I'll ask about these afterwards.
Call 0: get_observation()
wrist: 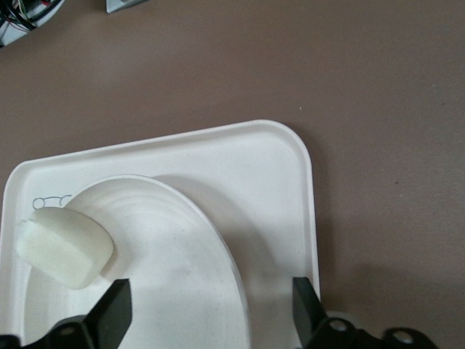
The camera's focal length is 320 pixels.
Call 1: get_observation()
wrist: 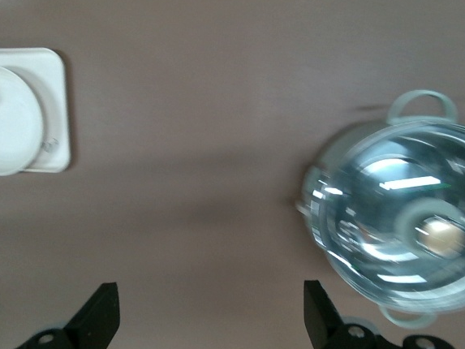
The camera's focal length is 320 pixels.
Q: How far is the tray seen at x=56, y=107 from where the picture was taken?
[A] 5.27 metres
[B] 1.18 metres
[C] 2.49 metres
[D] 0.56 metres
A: [D]
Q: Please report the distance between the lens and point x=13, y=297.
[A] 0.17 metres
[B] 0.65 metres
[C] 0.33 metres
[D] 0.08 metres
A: [B]
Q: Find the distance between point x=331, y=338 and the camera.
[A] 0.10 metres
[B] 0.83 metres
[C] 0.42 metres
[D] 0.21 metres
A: [A]
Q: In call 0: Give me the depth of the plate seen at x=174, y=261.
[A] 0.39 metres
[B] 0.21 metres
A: [B]
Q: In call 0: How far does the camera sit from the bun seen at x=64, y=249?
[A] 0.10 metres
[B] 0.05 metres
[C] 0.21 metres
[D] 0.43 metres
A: [C]
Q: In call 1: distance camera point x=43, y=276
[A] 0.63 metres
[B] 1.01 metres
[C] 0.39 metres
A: [A]
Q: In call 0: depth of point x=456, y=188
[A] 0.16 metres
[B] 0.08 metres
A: [A]
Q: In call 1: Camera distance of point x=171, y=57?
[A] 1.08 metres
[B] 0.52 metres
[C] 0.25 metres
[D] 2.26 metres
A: [B]
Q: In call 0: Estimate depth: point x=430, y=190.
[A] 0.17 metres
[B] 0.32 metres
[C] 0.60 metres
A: [A]
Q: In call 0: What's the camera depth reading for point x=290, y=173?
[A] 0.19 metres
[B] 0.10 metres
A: [A]
